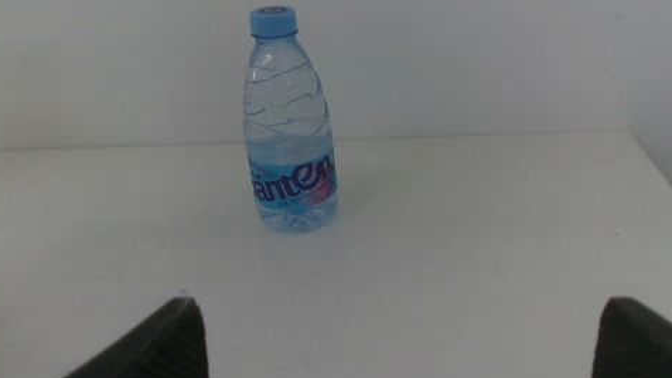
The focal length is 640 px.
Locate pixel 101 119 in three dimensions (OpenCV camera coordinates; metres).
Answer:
(-0.246, -0.073, 0.687)

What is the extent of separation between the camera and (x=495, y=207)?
1.694 feet

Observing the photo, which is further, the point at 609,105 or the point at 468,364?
the point at 609,105

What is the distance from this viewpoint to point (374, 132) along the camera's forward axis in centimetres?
66.5

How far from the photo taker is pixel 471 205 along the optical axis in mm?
521

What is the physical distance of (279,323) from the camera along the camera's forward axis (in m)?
0.405

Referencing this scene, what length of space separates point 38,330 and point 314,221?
0.653ft

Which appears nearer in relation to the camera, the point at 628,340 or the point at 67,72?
the point at 628,340

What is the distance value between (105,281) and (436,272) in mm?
233

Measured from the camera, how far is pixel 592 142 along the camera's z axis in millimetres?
617

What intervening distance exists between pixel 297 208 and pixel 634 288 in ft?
0.788

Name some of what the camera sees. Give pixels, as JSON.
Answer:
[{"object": "water bottle", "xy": [290, 119]}]

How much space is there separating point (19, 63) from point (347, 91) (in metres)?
0.333

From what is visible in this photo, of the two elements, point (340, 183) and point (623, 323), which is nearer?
point (623, 323)

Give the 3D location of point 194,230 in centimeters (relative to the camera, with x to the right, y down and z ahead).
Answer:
(-11.3, 3.3, 51.9)

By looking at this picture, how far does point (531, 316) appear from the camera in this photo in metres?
0.395

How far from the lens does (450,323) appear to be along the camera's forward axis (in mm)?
394

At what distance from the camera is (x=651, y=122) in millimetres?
628
